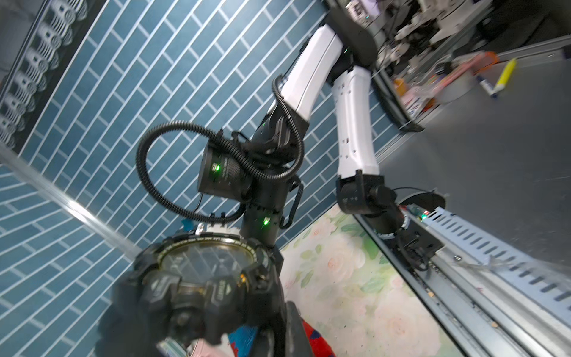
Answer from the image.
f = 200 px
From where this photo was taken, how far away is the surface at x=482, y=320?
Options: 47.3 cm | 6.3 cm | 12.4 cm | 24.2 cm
24.2 cm
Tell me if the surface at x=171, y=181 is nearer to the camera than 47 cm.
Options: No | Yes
No
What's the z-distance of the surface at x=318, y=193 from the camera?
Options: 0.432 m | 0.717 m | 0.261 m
0.717 m
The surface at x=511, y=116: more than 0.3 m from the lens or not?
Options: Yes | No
Yes
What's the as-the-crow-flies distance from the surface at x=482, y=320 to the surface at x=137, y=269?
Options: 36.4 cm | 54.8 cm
36.4 cm
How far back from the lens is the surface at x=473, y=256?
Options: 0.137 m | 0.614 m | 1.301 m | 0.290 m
0.290 m
